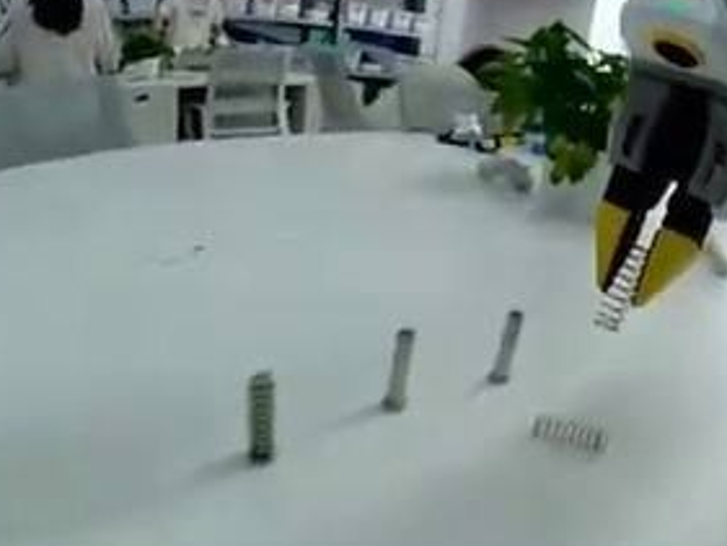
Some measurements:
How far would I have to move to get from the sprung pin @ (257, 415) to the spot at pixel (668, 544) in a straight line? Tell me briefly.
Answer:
Just about 26.1 cm.
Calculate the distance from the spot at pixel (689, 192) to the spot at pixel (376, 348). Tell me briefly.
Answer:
~27.1 cm
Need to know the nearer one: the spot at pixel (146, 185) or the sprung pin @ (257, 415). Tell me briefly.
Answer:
Going with the sprung pin @ (257, 415).
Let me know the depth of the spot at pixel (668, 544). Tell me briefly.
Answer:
About 26.5 cm.
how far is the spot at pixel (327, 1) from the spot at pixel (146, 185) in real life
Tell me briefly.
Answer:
Estimated: 391.6 cm.
